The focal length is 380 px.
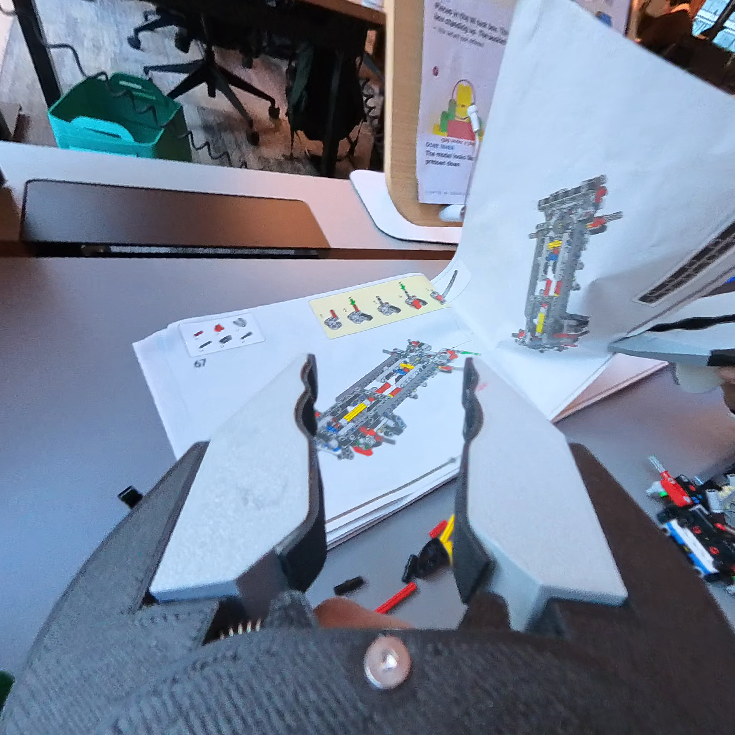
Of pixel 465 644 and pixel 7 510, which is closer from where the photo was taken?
pixel 465 644

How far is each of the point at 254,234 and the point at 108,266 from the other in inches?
5.32

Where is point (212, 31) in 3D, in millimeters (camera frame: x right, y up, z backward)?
(-669, 1468, -1855)

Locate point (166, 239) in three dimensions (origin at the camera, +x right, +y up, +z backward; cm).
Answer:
(-18.0, 11.3, -37.0)

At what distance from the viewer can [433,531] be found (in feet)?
0.786

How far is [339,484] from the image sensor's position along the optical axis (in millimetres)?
240

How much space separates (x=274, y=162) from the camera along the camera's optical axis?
6.801 feet

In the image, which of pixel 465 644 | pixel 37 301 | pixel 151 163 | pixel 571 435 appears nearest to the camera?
pixel 465 644

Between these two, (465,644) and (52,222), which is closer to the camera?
(465,644)

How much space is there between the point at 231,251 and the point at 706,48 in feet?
16.287

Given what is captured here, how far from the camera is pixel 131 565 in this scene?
0.216ft

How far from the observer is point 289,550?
0.067 metres

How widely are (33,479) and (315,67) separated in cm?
222.6

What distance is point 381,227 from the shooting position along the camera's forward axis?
483 millimetres

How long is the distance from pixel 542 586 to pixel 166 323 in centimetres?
31.2

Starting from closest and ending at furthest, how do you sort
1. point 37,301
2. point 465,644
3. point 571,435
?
point 465,644 < point 37,301 < point 571,435

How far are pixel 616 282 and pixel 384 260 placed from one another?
0.251m

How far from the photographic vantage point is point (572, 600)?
0.056 m

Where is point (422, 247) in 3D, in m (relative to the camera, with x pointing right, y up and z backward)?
(0.071, 0.146, -0.483)

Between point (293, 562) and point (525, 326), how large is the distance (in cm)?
30.2

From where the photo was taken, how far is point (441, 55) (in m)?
0.347

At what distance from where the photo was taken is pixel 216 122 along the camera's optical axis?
7.196ft

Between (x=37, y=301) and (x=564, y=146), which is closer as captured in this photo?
(x=564, y=146)
